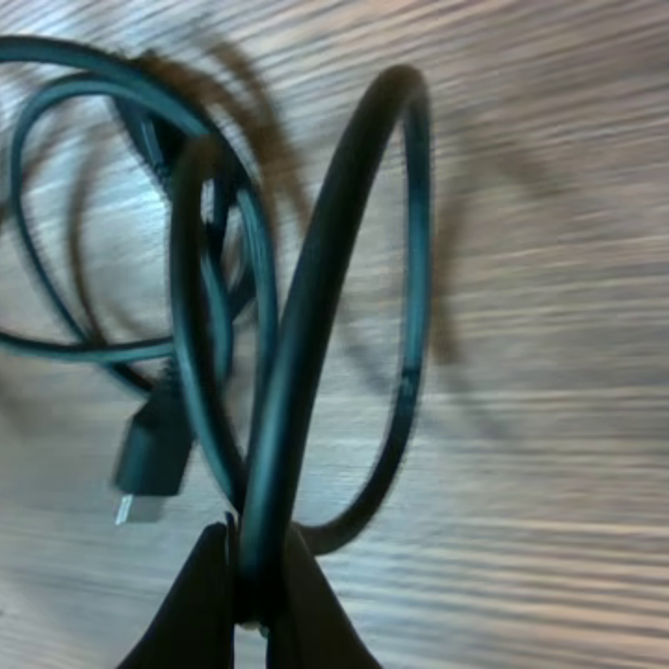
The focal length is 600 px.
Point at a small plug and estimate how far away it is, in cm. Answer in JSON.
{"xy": [158, 439], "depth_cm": 16.8}
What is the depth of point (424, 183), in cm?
13.2
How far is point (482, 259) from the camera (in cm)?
13.7
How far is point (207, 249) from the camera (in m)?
0.16
